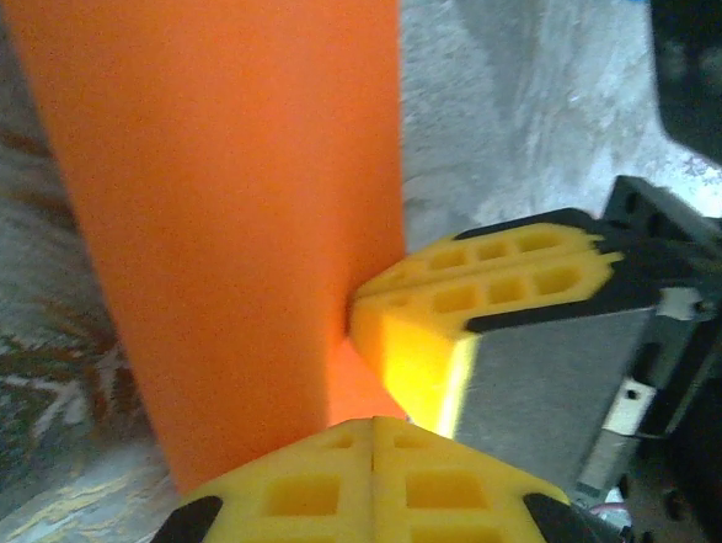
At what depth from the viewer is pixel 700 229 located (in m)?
0.120

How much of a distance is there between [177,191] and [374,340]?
65 millimetres

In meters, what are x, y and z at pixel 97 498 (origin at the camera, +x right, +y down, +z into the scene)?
(-0.049, 0.042, 0.089)

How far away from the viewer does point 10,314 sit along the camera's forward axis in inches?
2.71

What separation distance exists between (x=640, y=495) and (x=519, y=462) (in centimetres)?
3.2

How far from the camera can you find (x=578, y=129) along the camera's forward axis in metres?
0.242

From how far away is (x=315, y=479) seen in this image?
71mm

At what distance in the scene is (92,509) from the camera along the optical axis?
8.9 centimetres

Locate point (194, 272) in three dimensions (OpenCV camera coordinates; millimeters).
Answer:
(-29, 0, 83)

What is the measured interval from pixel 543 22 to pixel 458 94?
0.205ft

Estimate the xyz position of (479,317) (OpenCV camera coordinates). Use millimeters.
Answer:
(26, 10, 105)

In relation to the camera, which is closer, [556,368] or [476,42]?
[556,368]

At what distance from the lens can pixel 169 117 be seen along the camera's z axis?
7.2cm

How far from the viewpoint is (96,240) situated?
0.241ft

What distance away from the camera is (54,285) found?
0.238 feet

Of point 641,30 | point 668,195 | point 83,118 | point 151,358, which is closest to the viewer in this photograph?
point 83,118

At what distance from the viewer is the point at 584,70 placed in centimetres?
22.5

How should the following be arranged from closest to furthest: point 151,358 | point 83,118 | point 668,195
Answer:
point 83,118, point 151,358, point 668,195

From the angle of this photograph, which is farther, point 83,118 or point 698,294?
point 698,294

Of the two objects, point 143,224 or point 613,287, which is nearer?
point 143,224

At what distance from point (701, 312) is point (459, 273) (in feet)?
0.171

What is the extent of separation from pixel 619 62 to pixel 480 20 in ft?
0.550

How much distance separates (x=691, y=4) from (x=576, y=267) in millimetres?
59
